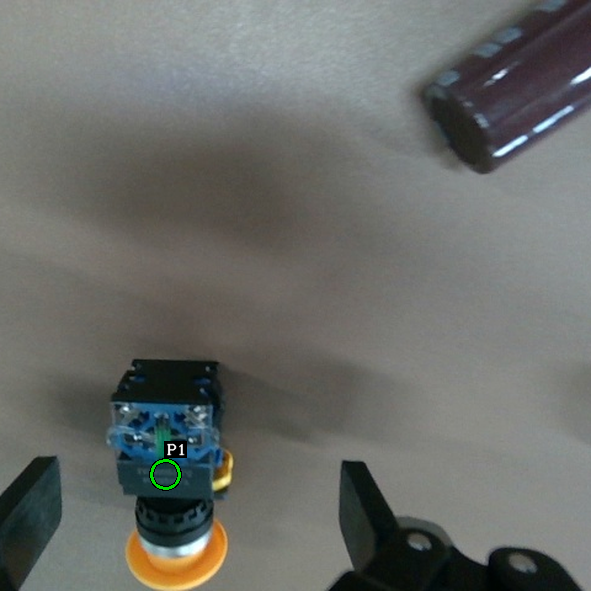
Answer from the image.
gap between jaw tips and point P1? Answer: 1.3 cm
